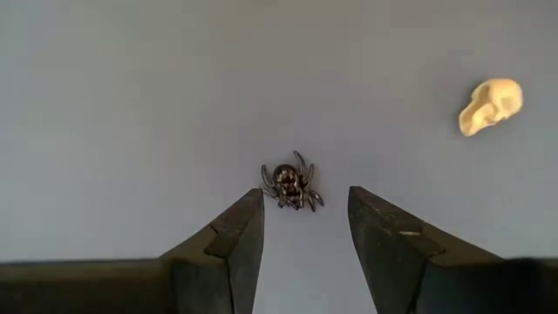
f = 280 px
Plotting raw top-origin pixel (x, y) centers on a standard y-up chart, which point sits nearer the chart's bottom, the cream skull or the black spider?
=> the cream skull
If you covered the half of the photo that does show the cream skull, which half would stay visible, right or left?
=> left
In a left-right flipped copy of this image, is the gripper to the right or left of the cream skull?
=> right
Would the cream skull have a bigger row number than the black spider in an image array where row 0 is the top?
=> no
